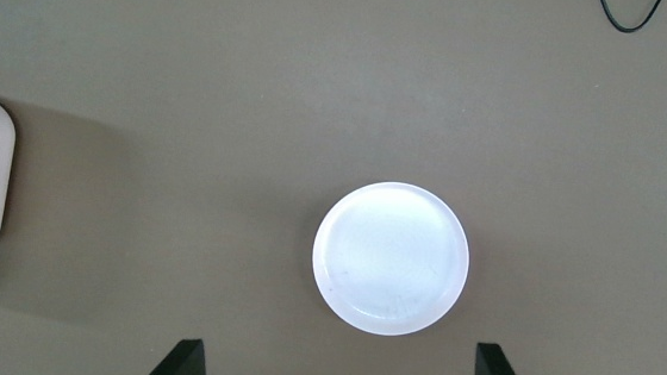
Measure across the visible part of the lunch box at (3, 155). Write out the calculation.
Real size ≈ 14.3 cm
Endpoints: (3, 107), (3, 223)
Apparent size = 223 − 107 = 116 px
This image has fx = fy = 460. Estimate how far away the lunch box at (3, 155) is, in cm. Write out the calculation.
Distance = focal length × real size / apparent size = 460 × 14.3 / 116 = 56.7 cm
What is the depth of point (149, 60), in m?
0.550
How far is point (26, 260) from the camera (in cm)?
57.1
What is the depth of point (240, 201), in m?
0.561
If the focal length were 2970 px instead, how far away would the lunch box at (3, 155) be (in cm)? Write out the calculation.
Distance = focal length × real size / apparent size = 2970 × 14.3 / 116 = 366.1 cm
